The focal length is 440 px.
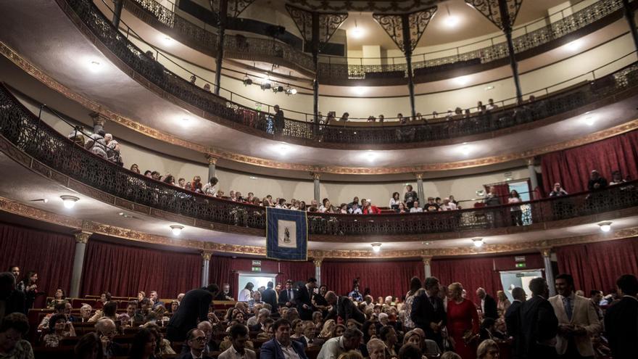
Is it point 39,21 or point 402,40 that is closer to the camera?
point 39,21

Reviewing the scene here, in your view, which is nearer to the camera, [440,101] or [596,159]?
[596,159]

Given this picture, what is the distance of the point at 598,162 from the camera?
15.8 m

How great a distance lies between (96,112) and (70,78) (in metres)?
1.38

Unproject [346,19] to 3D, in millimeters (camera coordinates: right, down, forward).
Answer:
(1377, -7906, 21844)

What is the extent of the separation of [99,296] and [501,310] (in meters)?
11.0

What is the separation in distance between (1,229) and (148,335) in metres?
9.31

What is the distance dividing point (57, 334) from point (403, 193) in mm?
16323

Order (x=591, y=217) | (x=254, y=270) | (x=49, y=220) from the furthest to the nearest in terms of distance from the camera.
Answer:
(x=254, y=270) → (x=591, y=217) → (x=49, y=220)

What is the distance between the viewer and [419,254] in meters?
17.6

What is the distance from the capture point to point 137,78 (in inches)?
480

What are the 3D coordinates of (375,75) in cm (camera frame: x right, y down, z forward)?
(280, -513, 2175)

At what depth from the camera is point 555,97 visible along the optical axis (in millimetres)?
15953

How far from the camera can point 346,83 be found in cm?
2127

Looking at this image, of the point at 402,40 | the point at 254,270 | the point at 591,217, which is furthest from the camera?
the point at 402,40

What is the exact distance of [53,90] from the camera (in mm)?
11812

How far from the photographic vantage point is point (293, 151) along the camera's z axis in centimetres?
1745

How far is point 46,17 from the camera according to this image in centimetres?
927

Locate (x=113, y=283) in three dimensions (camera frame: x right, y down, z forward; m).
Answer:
(-6.37, 3.21, 13.73)

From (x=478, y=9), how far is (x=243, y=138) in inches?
464

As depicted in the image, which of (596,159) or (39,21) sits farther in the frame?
(596,159)

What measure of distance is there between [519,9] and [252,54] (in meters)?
11.9

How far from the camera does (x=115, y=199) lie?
10.8m
